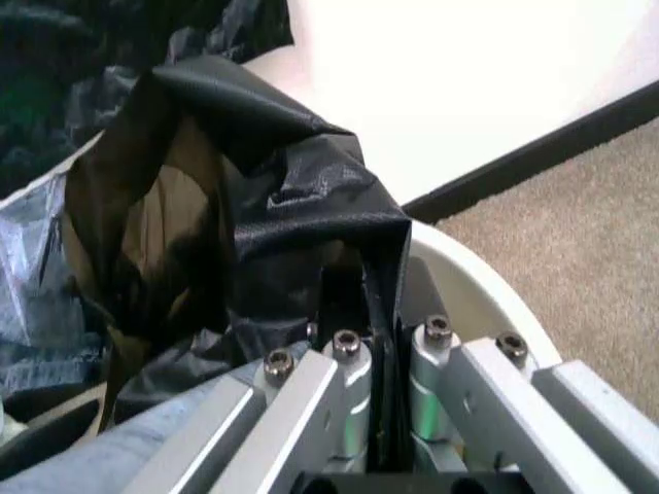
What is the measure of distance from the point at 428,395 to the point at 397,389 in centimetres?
1.1

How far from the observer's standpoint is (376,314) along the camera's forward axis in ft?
0.338

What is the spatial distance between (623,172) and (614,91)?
0.295 feet

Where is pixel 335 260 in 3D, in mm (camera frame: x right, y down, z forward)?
(4, 3, 118)

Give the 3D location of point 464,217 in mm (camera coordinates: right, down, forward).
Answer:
(220, -36, 523)

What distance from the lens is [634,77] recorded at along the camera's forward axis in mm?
472

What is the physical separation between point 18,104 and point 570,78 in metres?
0.641

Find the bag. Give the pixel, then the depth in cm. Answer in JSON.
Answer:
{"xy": [300, 206], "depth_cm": 11.8}

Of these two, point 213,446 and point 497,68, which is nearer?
point 213,446

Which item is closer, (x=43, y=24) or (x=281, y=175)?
(x=281, y=175)

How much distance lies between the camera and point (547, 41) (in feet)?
1.359

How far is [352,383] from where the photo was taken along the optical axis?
8.4 cm

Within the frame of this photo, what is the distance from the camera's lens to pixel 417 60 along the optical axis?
395 mm

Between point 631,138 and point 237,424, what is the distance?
0.676 metres

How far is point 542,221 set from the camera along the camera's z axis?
1.583 ft

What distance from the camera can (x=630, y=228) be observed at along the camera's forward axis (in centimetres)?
44.1

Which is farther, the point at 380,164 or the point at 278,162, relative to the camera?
the point at 380,164

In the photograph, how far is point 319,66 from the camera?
37.6cm
